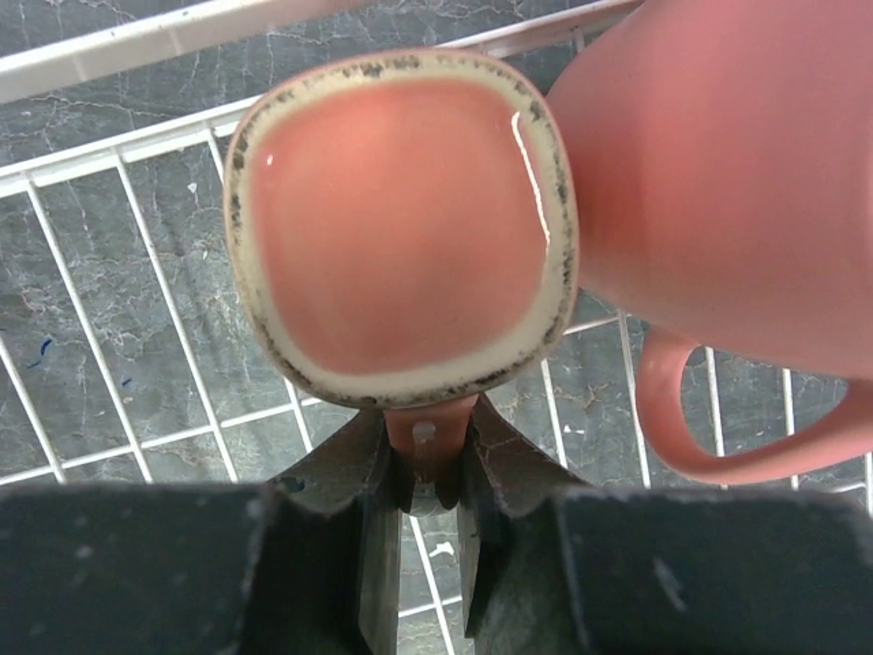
To crop away whatever lies beyond the handle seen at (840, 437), on the side opposite the orange mug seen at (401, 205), which edge of the image would you trim, right or left?
=> Right
Turn the image a quarter turn anticlockwise: which of the orange mug or the handle is then nearer the right-hand edge?
=> The handle
Splitting the image with a vertical line between the orange mug and the handle, is the orange mug in the left or right part?
=> Left
